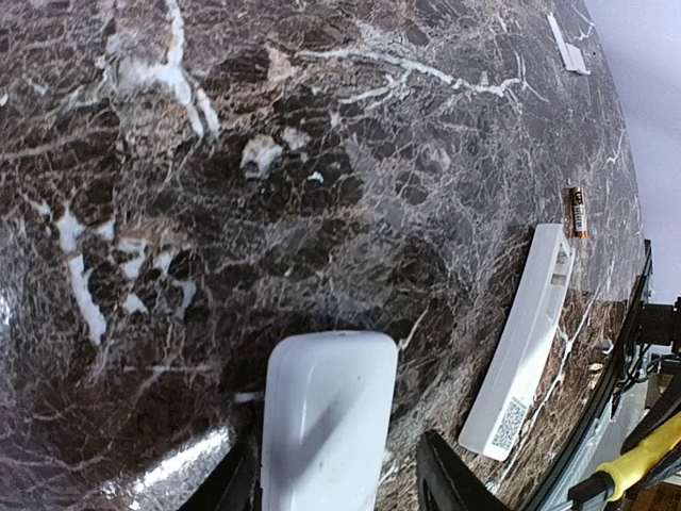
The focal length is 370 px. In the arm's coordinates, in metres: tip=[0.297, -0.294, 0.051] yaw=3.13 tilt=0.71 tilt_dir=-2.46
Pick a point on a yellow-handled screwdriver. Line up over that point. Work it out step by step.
Yellow-handled screwdriver: pixel (615, 476)
Where the gripper would land: (320, 436)
Gap right in the image: about 0.101 m
Gap up in the image: about -0.039 m
Image right, in the arm's axes = (cos(yaw), sin(yaw)) = (cos(3.13), sin(3.13)) = (-1.000, 0.012)
Image up, in the arm's axes = (-sin(yaw), cos(yaw)) = (-0.012, -1.000)
Move = gap right * image right + gap up * image up = 0.101 * (-1.000, 0.012) + (-0.039) * (-0.012, -1.000) = (-0.101, 0.040) m
Target = tip + move = (0.297, -0.294) + (-0.101, 0.040) = (0.196, -0.254) m
Distance to move = sqrt((-0.101)^2 + 0.040^2) = 0.109 m
Lined up already (within 0.02 m)? 0.109 >= 0.02, so no
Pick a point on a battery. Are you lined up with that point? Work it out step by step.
Battery: pixel (578, 194)
Where the gripper would land: (320, 436)
Gap right in the image: about 0.259 m
Gap up in the image: about 0.105 m
Image right, in the arm's axes = (cos(yaw), sin(yaw)) = (cos(3.13), sin(3.13)) = (-1.000, 0.012)
Image up, in the arm's axes = (-sin(yaw), cos(yaw)) = (-0.012, -1.000)
Move = gap right * image right + gap up * image up = 0.259 * (-1.000, 0.012) + 0.105 * (-0.012, -1.000) = (-0.260, -0.102) m
Target = tip + move = (0.297, -0.294) + (-0.260, -0.102) = (0.037, -0.396) m
Distance to move = sqrt((-0.260)^2 + (-0.102)^2) = 0.279 m
Lined up (within 0.02 m)? 0.279 >= 0.02, so no
